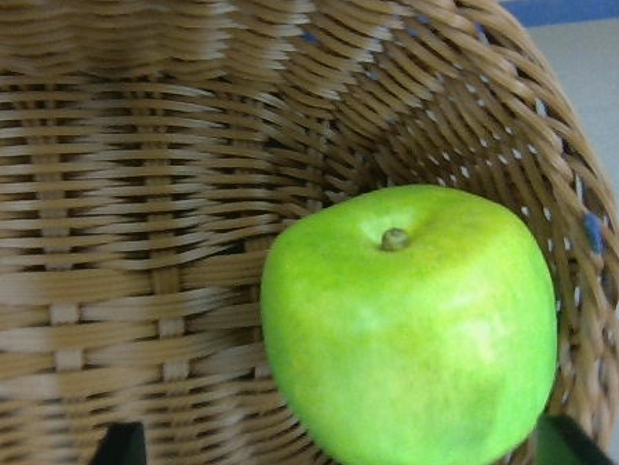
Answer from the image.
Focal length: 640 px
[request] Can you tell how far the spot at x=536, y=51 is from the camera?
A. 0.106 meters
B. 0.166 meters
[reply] B.
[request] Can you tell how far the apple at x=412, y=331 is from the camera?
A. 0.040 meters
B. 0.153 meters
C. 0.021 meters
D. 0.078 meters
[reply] B.
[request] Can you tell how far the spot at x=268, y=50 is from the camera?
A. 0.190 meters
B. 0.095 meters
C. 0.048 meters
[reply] A.
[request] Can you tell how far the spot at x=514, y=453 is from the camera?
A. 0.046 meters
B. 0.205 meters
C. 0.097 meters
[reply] B.
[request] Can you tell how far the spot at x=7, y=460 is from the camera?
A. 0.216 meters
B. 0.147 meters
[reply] A.
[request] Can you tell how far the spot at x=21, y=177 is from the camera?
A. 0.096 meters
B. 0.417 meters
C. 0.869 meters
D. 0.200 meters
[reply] D.
